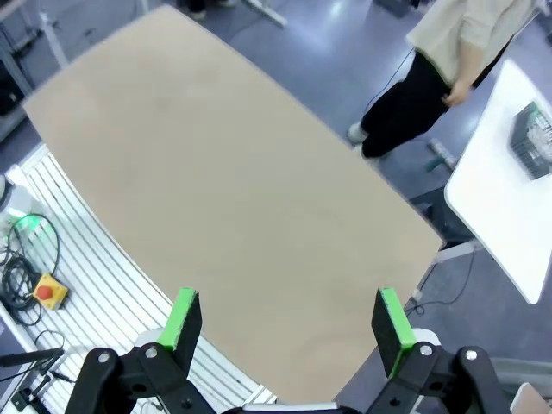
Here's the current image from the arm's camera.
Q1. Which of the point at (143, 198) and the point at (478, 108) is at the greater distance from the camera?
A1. point at (478, 108)

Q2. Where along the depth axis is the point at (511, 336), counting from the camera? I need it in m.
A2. 1.72

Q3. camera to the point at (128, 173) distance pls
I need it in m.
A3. 0.70

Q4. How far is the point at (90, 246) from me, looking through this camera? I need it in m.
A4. 0.76

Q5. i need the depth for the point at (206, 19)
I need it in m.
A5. 2.05

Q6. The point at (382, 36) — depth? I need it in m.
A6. 2.35

